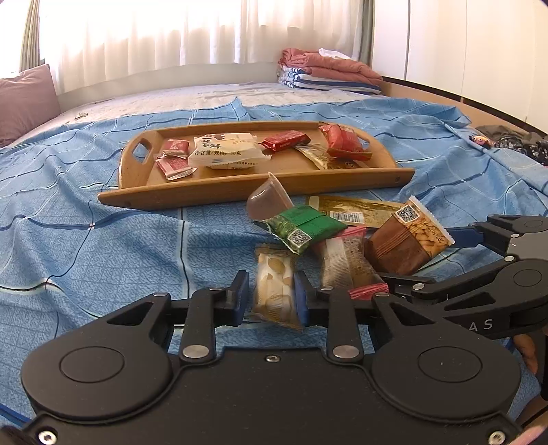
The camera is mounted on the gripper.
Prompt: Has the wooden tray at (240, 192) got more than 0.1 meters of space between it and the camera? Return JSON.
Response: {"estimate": true}

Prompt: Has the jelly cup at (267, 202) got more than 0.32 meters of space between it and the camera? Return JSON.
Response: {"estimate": false}

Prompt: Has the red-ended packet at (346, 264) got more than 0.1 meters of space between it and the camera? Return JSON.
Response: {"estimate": true}

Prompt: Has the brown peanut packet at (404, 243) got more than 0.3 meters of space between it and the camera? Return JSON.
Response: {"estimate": false}

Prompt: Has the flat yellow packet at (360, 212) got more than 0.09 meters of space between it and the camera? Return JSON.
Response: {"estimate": true}

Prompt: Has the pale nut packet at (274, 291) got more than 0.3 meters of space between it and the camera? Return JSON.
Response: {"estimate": false}

